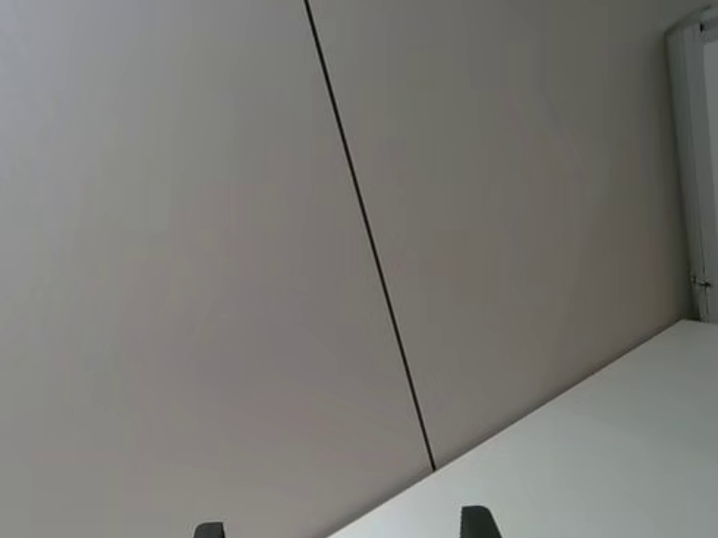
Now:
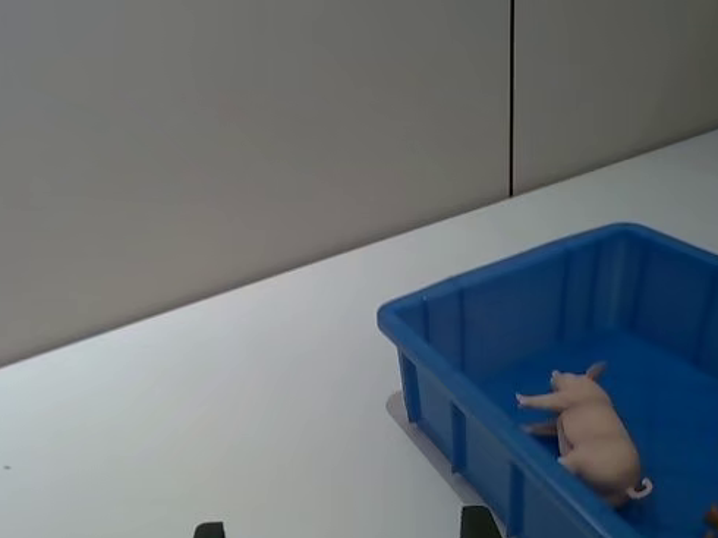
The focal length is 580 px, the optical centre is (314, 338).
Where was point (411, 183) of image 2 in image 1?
[332, 485]
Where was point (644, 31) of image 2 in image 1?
[519, 303]
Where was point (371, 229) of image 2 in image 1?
[301, 537]
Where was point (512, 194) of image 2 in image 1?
[435, 467]
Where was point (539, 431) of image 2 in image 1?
out of view
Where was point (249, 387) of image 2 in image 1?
out of view
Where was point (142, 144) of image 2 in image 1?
[53, 524]
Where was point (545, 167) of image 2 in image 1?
[462, 434]
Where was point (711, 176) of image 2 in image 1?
[615, 427]
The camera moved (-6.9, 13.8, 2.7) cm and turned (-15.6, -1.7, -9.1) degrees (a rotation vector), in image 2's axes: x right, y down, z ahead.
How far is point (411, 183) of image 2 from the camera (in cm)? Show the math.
In image 1: (332, 485)
Lens distortion: small
Corrected for the turn = (332, 485) rotated by (15.6, 1.7, 9.1) degrees = (338, 327)
Shift in y = 327 − 183 = 144 px
Pixels from centre = 327 − 338 = -11 px
Depth = (focal length × move down − pixels from centre × move ahead) / shift = (580 × 13.8 − (-11) × 2.7) / 144 = (8004 − (-29.7)) / 144 = 8033.7 / 144 = 55.8 cm
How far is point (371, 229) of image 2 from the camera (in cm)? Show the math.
In image 1: (301, 537)
Lens distortion: small
Corrected for the turn = (301, 537) rotated by (15.6, 1.7, 9.1) degrees = (301, 369)
Shift in y = 369 − 229 = 140 px
Pixels from centre = 369 − 338 = 31 px
Depth = (focal length × move down − pixels from centre × move ahead) / shift = (580 × 13.8 − 31 × 2.7) / 140 = (8004 − 83.7) / 140 = 7920.3 / 140 = 56.6 cm
